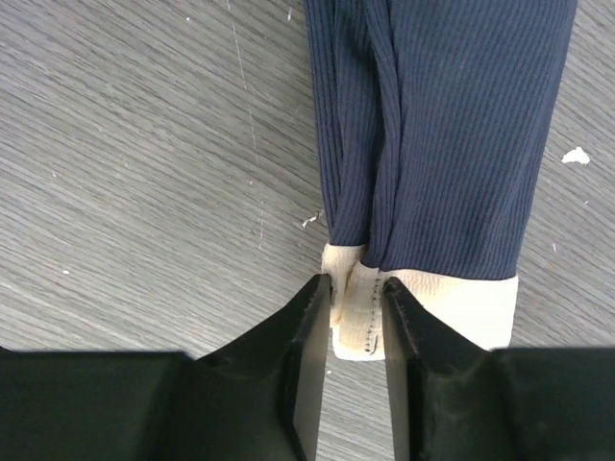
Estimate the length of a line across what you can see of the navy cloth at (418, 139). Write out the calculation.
Real size ≈ 7.6 cm
Edge pixels: (317, 139), (545, 139)
Size in the image = 545 - 317 = 228 px
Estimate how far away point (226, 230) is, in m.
0.16
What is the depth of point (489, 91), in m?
0.13
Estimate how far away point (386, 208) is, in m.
0.14
